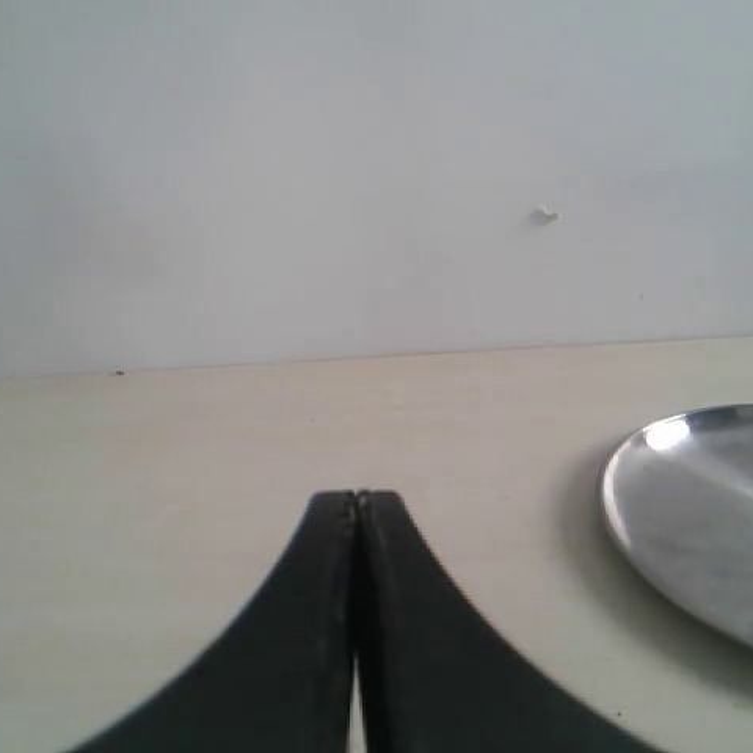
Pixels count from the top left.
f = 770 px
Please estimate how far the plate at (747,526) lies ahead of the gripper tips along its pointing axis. 11.2 inches
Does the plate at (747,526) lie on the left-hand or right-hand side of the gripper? right
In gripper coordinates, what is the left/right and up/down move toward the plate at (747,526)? right: 8.9 inches, down: 7.3 inches
